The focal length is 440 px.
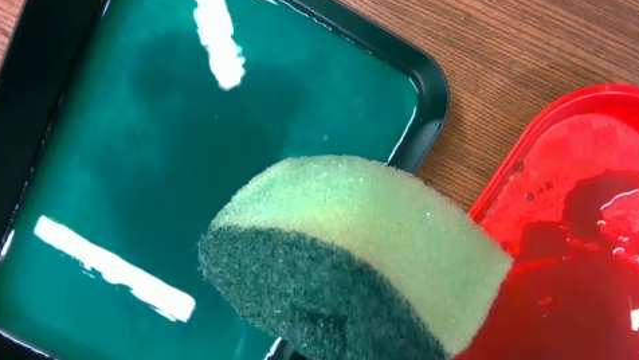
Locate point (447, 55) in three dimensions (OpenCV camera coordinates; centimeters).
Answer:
(6.8, -6.5, 22.7)

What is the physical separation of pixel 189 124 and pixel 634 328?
0.28 m

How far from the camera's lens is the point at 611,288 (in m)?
0.24

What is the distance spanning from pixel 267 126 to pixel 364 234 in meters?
0.18

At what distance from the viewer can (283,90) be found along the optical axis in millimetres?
235

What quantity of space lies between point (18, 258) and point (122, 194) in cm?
7.8

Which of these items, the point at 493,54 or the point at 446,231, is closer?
the point at 446,231

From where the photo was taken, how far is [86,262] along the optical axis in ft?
0.86

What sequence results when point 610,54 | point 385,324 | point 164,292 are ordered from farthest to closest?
point 164,292
point 610,54
point 385,324

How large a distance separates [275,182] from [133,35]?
19.6cm

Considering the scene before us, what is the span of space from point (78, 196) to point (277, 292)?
0.734 ft

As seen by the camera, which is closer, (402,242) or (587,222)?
(402,242)

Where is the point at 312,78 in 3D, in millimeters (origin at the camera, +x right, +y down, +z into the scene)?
(-3, -53, 232)

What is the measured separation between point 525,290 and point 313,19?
0.19 metres

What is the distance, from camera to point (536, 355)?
24.7 cm

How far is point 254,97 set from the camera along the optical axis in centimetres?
23.7

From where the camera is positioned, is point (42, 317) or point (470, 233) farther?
point (42, 317)

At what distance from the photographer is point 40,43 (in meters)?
0.22

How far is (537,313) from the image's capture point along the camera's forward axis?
0.795 feet

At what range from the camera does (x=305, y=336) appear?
7.3 centimetres

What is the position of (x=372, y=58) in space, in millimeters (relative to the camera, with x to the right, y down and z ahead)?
(28, -63, 227)

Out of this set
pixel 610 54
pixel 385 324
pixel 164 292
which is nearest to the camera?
pixel 385 324

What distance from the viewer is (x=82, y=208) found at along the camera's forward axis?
10.13 inches
